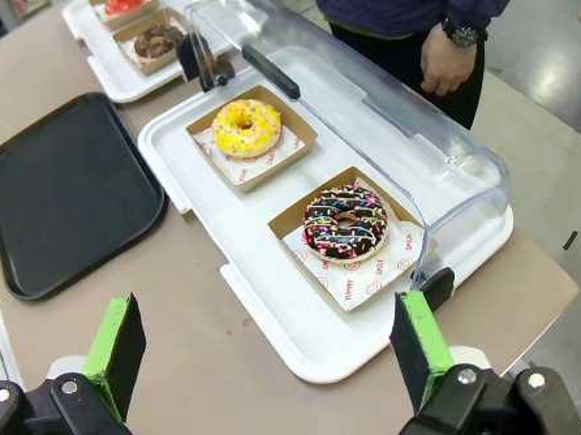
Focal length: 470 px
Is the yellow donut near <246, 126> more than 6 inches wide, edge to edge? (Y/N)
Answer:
N
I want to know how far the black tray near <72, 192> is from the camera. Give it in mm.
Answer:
644 millimeters
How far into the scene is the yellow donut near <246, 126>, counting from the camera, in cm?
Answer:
64.2 centimeters
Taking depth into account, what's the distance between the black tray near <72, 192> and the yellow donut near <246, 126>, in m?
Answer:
0.280 meters
